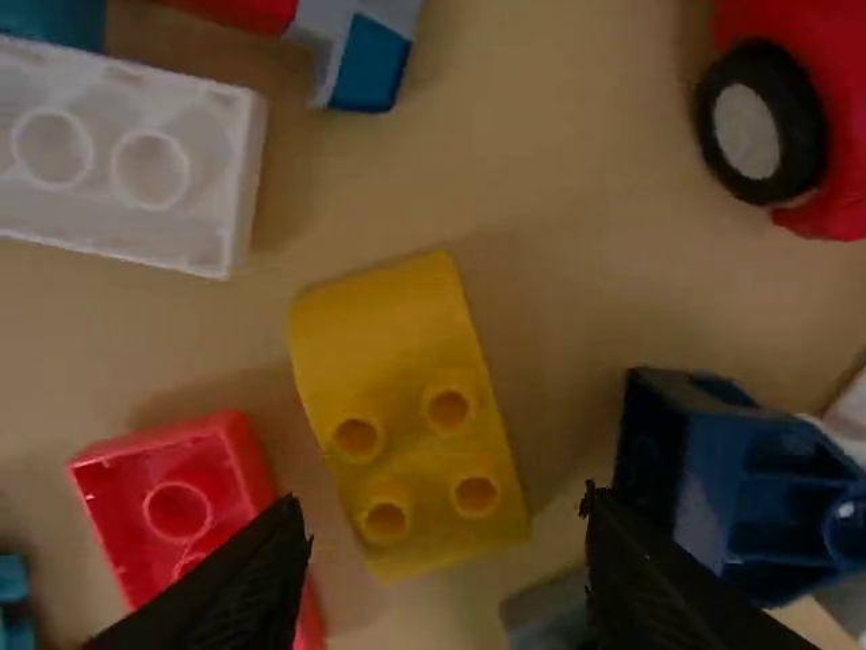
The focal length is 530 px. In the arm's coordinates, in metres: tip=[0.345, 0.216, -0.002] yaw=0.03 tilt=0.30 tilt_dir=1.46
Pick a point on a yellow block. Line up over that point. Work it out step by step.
Yellow block: at (407, 408)
Going straight down, the gripper lands at: (446, 512)
Error right in the image ≈ -0.007 m
Error up in the image ≈ 0.020 m
Image right, in the arm's axes = (cos(yaw), sin(yaw)) = (cos(0.03), sin(0.03)) = (1.000, 0.030)
Image up, in the arm's axes = (-sin(yaw), cos(yaw)) = (-0.030, 1.000)
Move = error right × image right + error up × image up = -0.007 × (1.000, 0.030) + 0.020 × (-0.030, 1.000) = (-0.008, 0.020) m
New position = tip + move = (0.345, 0.216) + (-0.008, 0.020) = (0.337, 0.236) m
Length of the move = √((-0.008)² + 0.020²) = 0.022 m
Lined up before moving (within 0.02 m)? 0.022 ≥ 0.02, so no
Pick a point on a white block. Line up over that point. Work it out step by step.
White block: at (123, 155)
Going straight down, the gripper lands at: (446, 512)
Error right in the image ≈ -0.054 m
Error up in the image ≈ 0.065 m
Image right, in the arm's axes = (cos(yaw), sin(yaw)) = (cos(0.03), sin(0.03)) = (1.000, 0.030)
Image up, in the arm's axes = (-sin(yaw), cos(yaw)) = (-0.030, 1.000)
Move = error right × image right + error up × image up = -0.054 × (1.000, 0.030) + 0.065 × (-0.030, 1.000) = (-0.056, 0.063) m
New position = tip + move = (0.345, 0.216) + (-0.056, 0.063) = (0.289, 0.279) m
Length of the move = √((-0.056)² + 0.063²) = 0.084 m
Lined up before moving (within 0.02 m)? 0.084 ≥ 0.02, so no
